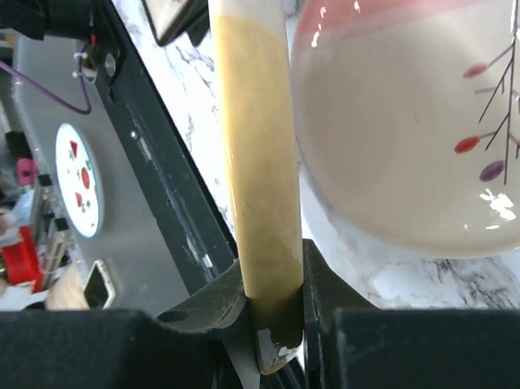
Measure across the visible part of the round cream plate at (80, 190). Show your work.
Physical span ~ 20.3 cm
Opposite edges: (66, 124), (91, 237)
Span in pixels = sqrt((91 - 66)**2 + (237 - 124)**2) = 116 px
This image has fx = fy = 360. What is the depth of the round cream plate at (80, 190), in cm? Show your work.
Depth = focal length * physical span / span in pixels = 360 * 20.3 / 116 = 63.0 cm
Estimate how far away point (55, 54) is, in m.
0.651
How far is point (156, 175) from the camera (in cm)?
46.9
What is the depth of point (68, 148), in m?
0.670
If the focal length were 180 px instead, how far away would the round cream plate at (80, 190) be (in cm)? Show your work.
Depth = focal length * physical span / span in pixels = 180 * 20.3 / 116 = 31.5 cm
